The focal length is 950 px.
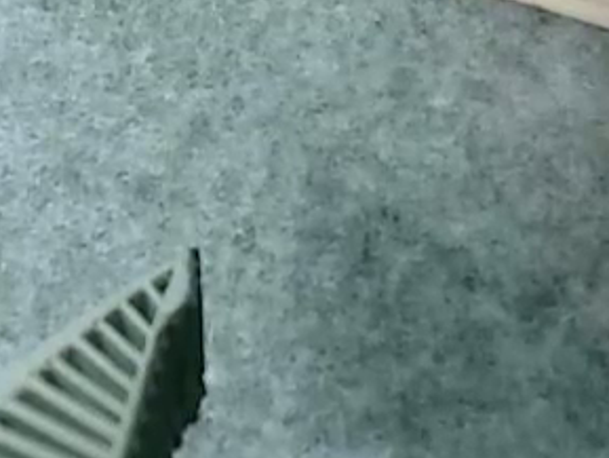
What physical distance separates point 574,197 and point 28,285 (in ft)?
0.30

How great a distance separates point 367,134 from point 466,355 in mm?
39

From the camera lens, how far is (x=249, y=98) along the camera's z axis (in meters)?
0.16

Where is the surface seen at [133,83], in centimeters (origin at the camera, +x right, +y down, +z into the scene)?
(-2.9, -2.5, 16.1)

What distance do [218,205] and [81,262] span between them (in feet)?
0.08

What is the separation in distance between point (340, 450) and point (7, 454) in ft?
0.26

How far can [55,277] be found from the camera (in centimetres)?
16.2

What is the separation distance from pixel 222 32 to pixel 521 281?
6.5 centimetres

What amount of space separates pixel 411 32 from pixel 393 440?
0.217ft

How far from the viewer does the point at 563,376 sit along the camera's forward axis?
0.15 m

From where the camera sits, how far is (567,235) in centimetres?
15.4

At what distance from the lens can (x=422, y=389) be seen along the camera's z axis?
156 millimetres

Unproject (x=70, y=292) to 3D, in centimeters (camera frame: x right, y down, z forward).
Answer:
(-3.9, 1.0, 16.1)

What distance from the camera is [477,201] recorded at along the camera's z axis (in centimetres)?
15.5

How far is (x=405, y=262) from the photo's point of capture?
0.16m

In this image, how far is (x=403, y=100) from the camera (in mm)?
157

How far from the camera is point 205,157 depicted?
0.523 feet

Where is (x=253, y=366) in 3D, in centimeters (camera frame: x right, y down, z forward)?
(-0.8, 2.2, 15.8)
